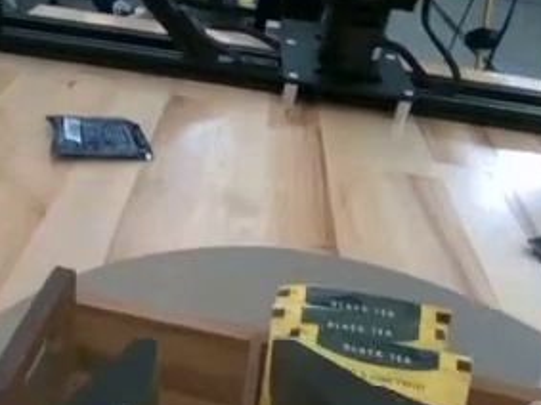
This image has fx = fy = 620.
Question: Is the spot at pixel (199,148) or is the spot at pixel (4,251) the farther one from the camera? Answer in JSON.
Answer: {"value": "spot at pixel (199,148)"}

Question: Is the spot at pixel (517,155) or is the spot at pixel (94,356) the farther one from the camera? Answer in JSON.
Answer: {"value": "spot at pixel (517,155)"}

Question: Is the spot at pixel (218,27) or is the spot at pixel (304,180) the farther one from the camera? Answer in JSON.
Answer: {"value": "spot at pixel (218,27)"}

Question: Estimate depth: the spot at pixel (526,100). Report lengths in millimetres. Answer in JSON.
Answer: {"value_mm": 681}

